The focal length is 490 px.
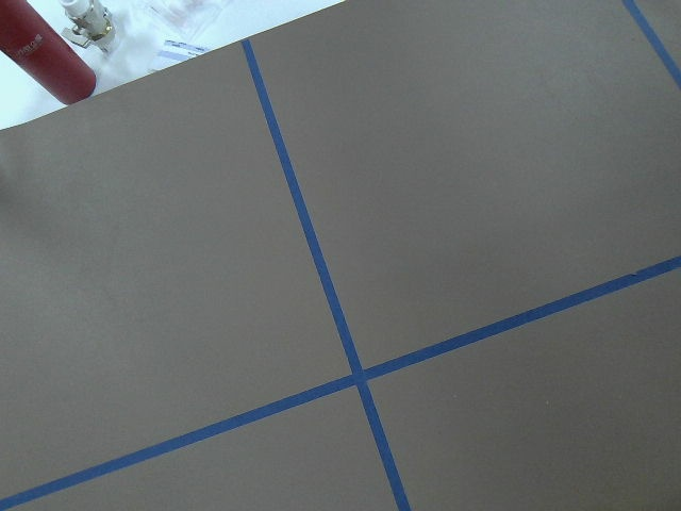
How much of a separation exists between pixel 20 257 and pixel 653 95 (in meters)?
0.680

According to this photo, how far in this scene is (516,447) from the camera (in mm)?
427

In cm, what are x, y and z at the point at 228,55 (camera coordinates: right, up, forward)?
(-12.9, 23.1, 56.6)

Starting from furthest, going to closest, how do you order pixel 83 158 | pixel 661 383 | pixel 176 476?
pixel 83 158 > pixel 176 476 > pixel 661 383

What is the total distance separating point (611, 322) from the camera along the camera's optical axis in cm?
44.3

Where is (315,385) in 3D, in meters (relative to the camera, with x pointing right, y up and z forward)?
(-0.023, -0.120, 0.460)

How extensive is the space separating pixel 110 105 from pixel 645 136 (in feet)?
1.881

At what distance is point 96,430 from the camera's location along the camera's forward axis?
1.555 ft

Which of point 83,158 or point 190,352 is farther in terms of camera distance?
point 83,158

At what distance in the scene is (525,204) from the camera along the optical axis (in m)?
0.480

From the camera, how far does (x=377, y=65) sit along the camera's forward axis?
1.767 ft

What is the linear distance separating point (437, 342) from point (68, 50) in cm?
58.7

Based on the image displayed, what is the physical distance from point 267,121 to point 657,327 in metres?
0.429

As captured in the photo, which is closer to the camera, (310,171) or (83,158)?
(310,171)

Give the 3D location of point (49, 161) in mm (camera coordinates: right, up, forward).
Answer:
(-330, 109, 559)

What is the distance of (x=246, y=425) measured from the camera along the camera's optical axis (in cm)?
45.9

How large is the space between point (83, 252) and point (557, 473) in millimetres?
505

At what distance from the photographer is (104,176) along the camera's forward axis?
1.788 feet

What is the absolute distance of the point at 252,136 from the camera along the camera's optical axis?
53.5 centimetres

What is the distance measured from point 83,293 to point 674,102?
62.8 cm

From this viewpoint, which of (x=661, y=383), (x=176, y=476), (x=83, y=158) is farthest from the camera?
(x=83, y=158)

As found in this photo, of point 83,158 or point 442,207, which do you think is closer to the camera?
point 442,207

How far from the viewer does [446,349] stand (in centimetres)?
45.5
